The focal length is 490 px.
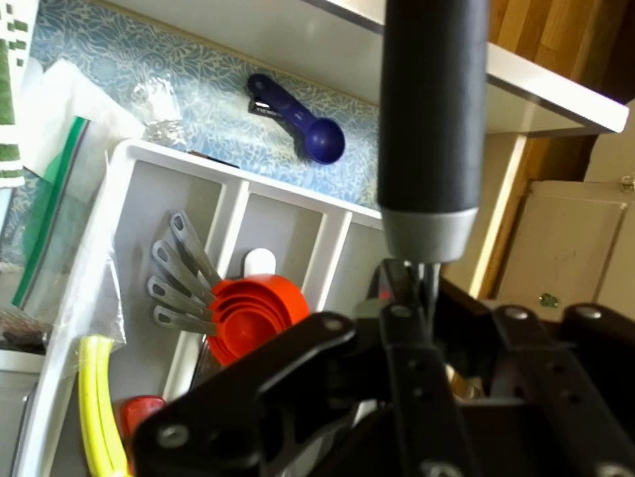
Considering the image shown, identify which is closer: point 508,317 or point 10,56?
point 508,317

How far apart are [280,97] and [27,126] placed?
0.215 metres

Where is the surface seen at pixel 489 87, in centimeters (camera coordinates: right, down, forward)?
(12.8, -11.2, 36.1)

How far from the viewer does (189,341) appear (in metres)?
0.469

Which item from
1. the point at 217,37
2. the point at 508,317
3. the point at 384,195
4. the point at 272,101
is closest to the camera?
the point at 508,317

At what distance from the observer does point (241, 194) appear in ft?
1.463

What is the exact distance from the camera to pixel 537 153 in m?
1.149

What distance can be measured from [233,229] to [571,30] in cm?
112.3

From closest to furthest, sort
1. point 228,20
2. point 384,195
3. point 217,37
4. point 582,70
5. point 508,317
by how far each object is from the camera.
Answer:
point 508,317 → point 384,195 → point 228,20 → point 217,37 → point 582,70

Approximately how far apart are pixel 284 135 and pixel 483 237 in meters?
0.218

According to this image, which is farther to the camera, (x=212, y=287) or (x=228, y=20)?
(x=212, y=287)

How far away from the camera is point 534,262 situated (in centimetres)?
107.6

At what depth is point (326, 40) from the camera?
36.5 centimetres

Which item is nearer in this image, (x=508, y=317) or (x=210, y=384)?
(x=210, y=384)

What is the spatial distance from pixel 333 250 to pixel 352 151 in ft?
0.350

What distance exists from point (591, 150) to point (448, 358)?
1.203m

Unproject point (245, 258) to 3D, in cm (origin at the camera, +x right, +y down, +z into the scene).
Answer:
(-7.1, 2.0, 47.6)

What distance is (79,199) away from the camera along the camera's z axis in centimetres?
40.0

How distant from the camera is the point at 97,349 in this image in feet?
1.327

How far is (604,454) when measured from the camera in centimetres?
7.2

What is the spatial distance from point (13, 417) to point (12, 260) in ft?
0.450

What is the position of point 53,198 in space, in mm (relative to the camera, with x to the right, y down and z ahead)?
(-220, -33, 406)

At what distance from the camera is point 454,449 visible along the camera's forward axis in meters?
0.073
